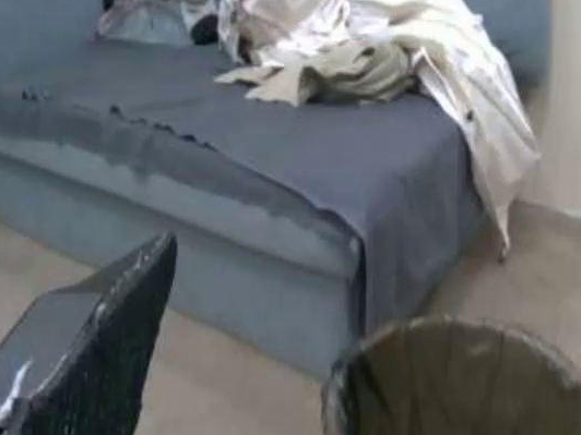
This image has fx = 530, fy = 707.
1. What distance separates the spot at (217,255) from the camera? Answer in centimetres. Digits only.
98.1
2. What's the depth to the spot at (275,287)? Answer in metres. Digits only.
0.909
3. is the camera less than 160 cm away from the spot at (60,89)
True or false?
true
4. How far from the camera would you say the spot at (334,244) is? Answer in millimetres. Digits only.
772
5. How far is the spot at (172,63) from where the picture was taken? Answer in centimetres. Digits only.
140.3
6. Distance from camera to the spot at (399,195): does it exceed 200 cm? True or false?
false
